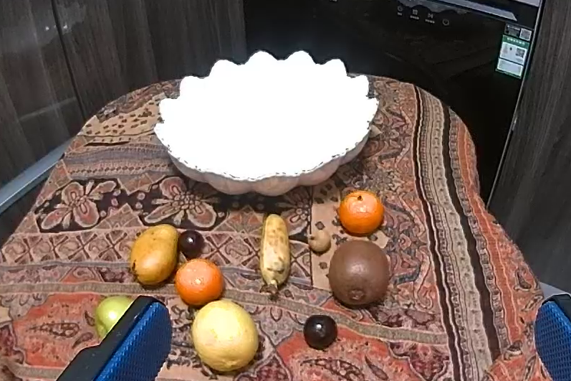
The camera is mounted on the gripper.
dist the lemon @ (224,334) to the white scalloped bowl @ (268,126) - 34.9cm
the brown kiwi width across - 5.5cm
shallower of the white scalloped bowl and the brown kiwi - The brown kiwi
